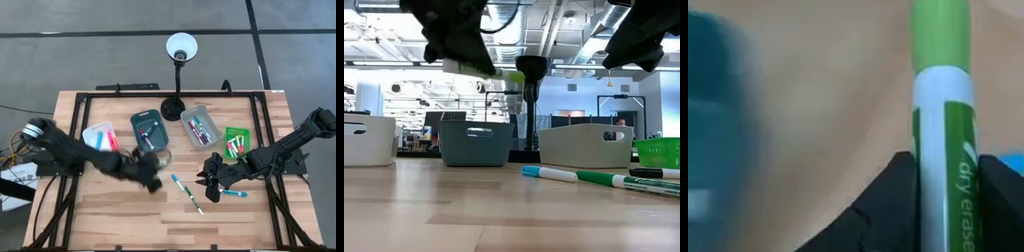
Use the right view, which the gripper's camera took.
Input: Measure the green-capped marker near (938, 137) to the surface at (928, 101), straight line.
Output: 1 centimeter
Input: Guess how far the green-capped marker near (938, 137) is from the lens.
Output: 9 centimeters
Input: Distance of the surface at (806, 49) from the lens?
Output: 28 centimeters
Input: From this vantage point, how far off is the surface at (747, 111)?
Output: 27 centimeters
